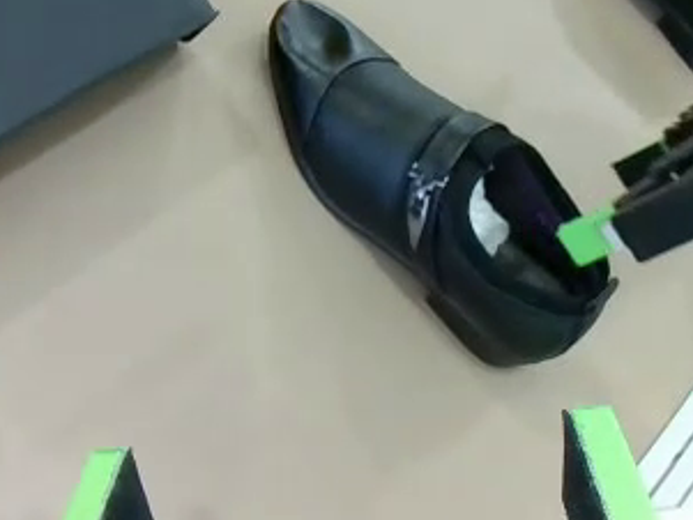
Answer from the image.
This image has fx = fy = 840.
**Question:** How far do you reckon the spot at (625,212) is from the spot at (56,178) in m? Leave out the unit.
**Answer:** 0.309

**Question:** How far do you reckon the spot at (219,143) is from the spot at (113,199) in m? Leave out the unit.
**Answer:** 0.075

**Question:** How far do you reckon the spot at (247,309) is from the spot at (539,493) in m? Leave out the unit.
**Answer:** 0.214

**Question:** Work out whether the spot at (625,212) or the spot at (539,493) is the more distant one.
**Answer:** spot at (539,493)

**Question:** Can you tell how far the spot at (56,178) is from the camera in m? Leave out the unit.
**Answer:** 0.458

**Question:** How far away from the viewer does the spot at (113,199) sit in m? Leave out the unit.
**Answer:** 0.466

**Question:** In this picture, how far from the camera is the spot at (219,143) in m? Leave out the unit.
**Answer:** 0.500

